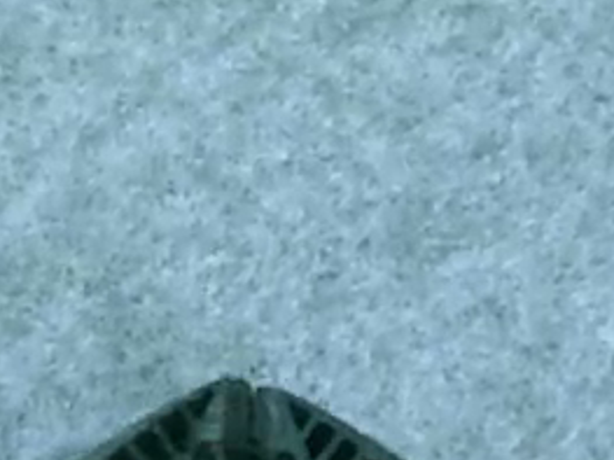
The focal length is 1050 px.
Let me know the depth of pixel [484, 211].
1) 15.2 centimeters 2) 10.3 centimeters
1)
Please tell me the depth of pixel [577, 33] as seen from the camera.
1) 10.1 centimeters 2) 36.9 centimeters 3) 24.0 centimeters 4) 15.6 centimeters
4)
Along the viewing direction, how far away is pixel [409, 454]?
1) 14.5 centimeters 2) 8.8 centimeters 3) 3.2 centimeters 4) 5.3 centimeters
1)
Can you tell how far pixel [120, 269] is from the camera?
1) 15.9 centimeters 2) 7.5 centimeters
1)
Can you tell how far pixel [463, 253] is from the camera?
1) 15.1 centimeters 2) 28.5 centimeters 3) 53.9 centimeters
1)
I want to know how far pixel [96, 407] is from the camera.
1) 28.2 centimeters 2) 15.5 centimeters
2)
How far into the scene is pixel [554, 328], counting from the camera?
1) 14.6 centimeters 2) 4.2 centimeters 3) 7.8 centimeters
1)
